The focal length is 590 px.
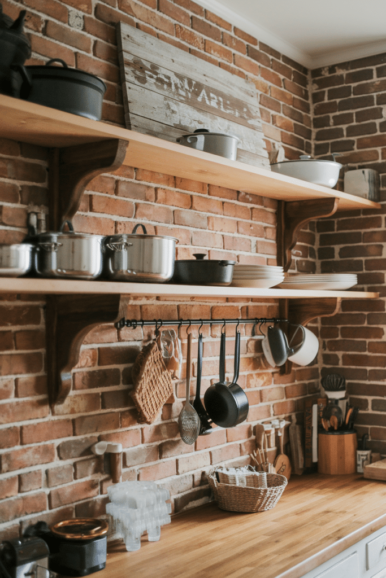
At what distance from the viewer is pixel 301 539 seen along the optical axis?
1.95 meters

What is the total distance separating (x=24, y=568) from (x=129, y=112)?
1.44 m

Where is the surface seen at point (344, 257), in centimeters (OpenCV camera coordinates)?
(79, -16, 308)

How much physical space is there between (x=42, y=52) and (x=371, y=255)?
1886 millimetres

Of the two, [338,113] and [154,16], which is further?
[338,113]

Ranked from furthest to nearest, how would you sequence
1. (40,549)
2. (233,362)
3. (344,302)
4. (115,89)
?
(344,302) → (233,362) → (115,89) → (40,549)

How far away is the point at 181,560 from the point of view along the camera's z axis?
1.79 meters

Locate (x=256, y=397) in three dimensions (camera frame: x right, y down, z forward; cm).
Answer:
(29, 49, 265)

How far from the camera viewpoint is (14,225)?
1709mm

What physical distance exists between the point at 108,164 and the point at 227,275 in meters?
0.55

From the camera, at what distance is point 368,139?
3.01 m

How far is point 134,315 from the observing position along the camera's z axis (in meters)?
2.08

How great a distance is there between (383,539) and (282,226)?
140cm

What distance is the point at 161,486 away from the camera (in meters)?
2.17

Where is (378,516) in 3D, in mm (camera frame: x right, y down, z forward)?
(687, 842, 2180)

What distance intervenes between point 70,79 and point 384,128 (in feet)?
6.36

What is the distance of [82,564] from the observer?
1657 millimetres

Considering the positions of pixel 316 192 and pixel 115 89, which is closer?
pixel 115 89

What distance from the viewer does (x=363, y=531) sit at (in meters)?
2.06

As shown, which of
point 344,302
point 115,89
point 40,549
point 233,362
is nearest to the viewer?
point 40,549

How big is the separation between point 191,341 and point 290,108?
140 centimetres

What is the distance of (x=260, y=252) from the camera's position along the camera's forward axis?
106 inches
